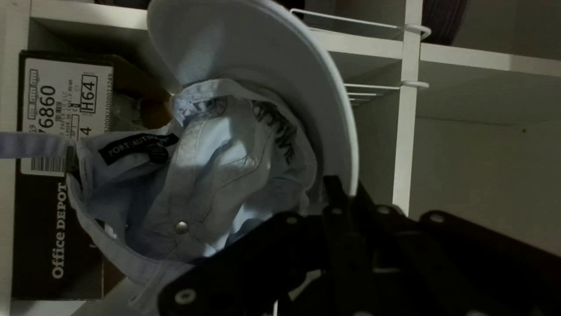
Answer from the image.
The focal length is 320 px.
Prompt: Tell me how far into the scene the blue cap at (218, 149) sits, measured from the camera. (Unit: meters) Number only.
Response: 0.206

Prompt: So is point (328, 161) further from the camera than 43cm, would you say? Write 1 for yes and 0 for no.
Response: 0

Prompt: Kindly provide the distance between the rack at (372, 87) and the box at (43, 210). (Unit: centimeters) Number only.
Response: 33.5

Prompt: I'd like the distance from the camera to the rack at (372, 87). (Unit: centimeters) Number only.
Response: 33.8

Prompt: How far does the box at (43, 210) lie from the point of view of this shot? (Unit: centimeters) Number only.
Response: 28.8

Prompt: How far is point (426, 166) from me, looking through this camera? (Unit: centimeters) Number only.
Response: 65.1

